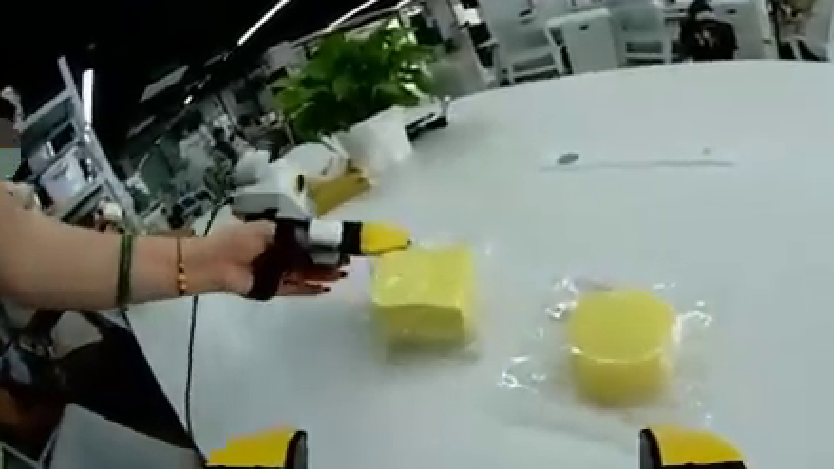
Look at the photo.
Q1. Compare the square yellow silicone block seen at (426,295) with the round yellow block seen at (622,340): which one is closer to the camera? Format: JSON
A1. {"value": "round yellow block"}

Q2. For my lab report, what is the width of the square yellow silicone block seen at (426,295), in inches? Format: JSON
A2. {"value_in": 3.7}

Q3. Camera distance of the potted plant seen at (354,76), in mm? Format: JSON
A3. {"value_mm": 736}

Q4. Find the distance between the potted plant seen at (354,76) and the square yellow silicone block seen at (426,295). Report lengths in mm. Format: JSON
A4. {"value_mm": 598}

